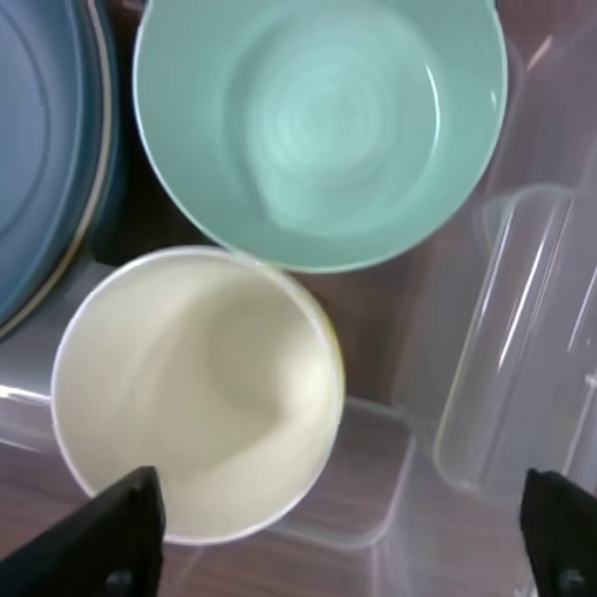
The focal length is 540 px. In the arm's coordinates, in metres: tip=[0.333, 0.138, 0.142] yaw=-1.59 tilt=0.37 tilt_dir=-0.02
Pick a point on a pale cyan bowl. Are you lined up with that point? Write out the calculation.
Pale cyan bowl: at (319, 105)
Where the gripper would land: (357, 353)
Gap right in the picture ≈ -0.016 m
Gap up in the picture ≈ 0.106 m
Picture right, in the arm's axes = (cos(yaw), sin(yaw)) = (cos(-1.59), sin(-1.59)) = (-0.019, -1.000)
Picture up, in the arm's axes = (-sin(yaw), cos(yaw)) = (1.000, -0.019)
Move = gap right * picture right + gap up * picture up = -0.016 * (-0.019, -1.000) + 0.106 * (1.000, -0.019) = (0.106, 0.014) m
Goal = tip + move = (0.333, 0.138) + (0.106, 0.014) = (0.439, 0.152) m
Distance to move = sqrt(0.106^2 + 0.014^2) = 0.107 m
Lined up (within 0.02 m)? 0.107 >= 0.02, so no
